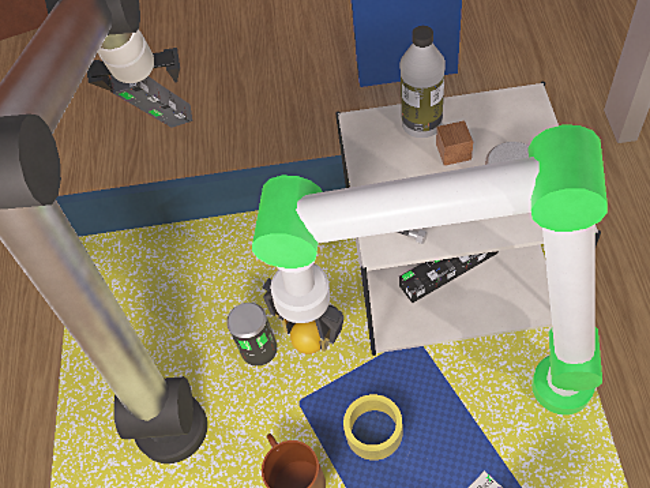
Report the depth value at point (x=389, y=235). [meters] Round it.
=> about 1.1m
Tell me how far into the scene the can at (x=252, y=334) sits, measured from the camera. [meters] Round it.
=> about 1.2m
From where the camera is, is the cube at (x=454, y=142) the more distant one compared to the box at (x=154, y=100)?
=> no
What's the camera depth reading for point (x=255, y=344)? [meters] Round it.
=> about 1.2m
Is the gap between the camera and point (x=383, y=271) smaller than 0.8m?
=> no
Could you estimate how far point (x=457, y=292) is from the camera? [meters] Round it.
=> about 1.3m
